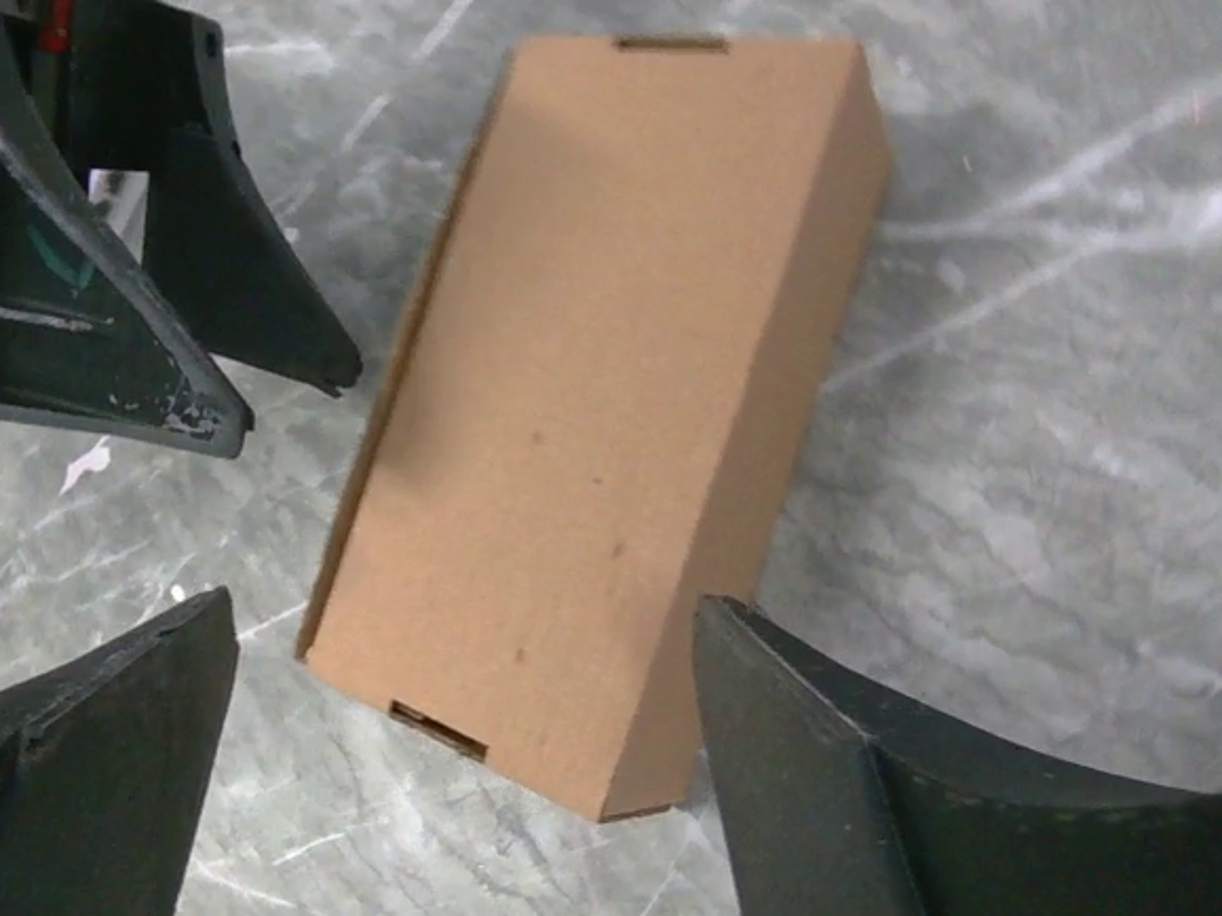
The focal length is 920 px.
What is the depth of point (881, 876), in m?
0.076
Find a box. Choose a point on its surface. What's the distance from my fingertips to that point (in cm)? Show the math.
Where the fingertips would meet: at (464, 617), depth ≈ 14.9 cm
Box: at (623, 317), depth ≈ 21.5 cm
Ahead = object depth − fingertip depth = 21.5 − 14.9 = 6.6 cm
Right of the fingertips ≈ 3.5 cm
Down from the fingertips ≈ -6.2 cm
Straight-line distance = √(ahead² + right² + down²) = √(6.6² + 3.5² + (-6.2)²) = 9.7 cm
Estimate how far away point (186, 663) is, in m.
0.125
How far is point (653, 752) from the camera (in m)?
0.211
